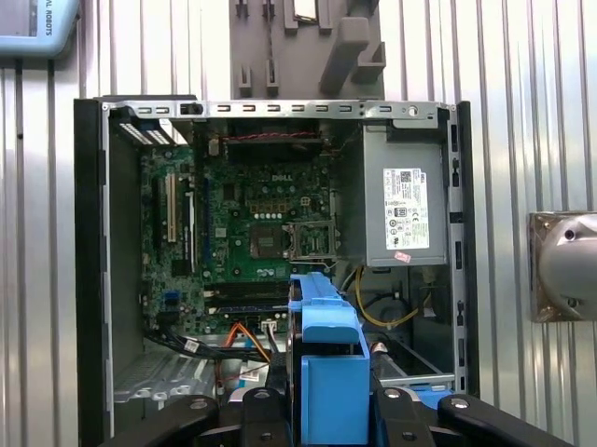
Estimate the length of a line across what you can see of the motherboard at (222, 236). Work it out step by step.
Physical size ≈ 24.5 cm
Opposite edges: (142, 237), (335, 236)
Apparent size = √((335 - 142)² + (237 - 236)²) = 193 px
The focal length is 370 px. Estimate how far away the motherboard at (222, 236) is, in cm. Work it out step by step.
Depth = focal length · physical size / apparent size = 370 · 24.5 / 193 = 47.0 cm
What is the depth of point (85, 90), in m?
0.489
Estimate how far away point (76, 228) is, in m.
0.313
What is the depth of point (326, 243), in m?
0.488
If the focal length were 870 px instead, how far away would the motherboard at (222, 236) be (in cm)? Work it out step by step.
Depth = focal length · physical size / apparent size = 870 · 24.5 / 193 = 110.4 cm
